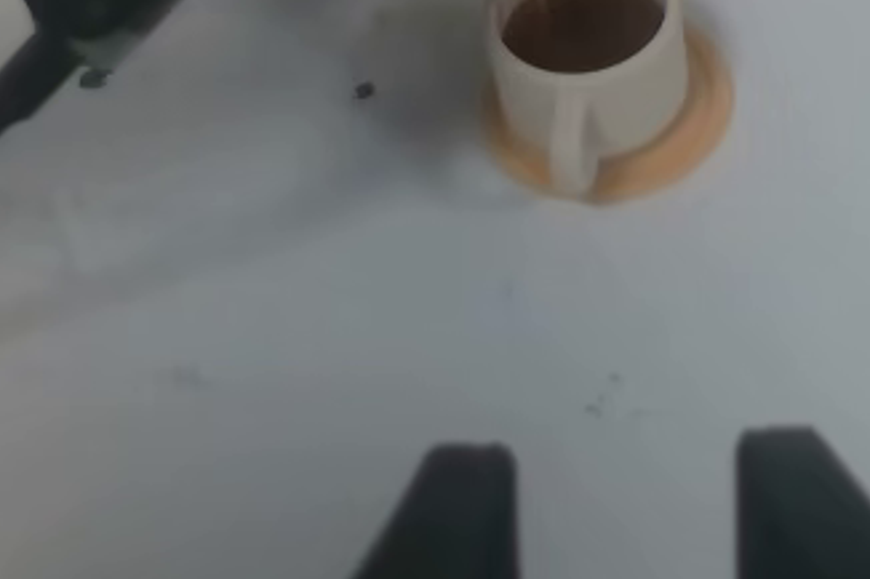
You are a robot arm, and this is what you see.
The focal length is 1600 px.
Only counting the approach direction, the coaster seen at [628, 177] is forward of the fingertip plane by 11.9 in.
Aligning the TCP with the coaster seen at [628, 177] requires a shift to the right.
